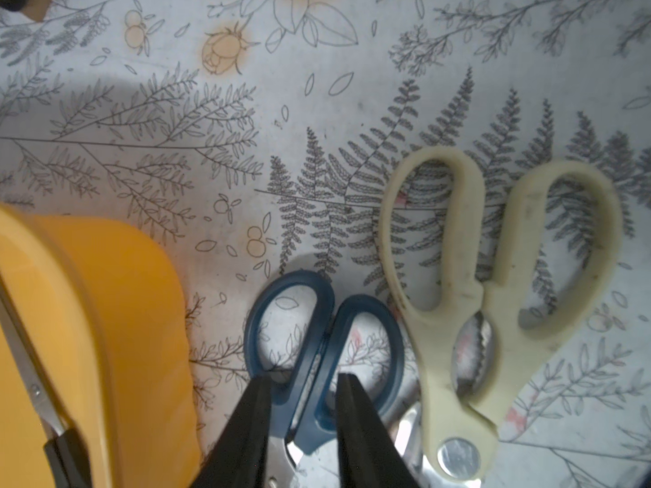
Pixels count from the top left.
How far is the dark-blue scissors from the end effector fingertips? (Use 'null' if it's out of view.)
~3.5 cm.
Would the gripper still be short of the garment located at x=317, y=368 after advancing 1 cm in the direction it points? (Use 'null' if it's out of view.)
null
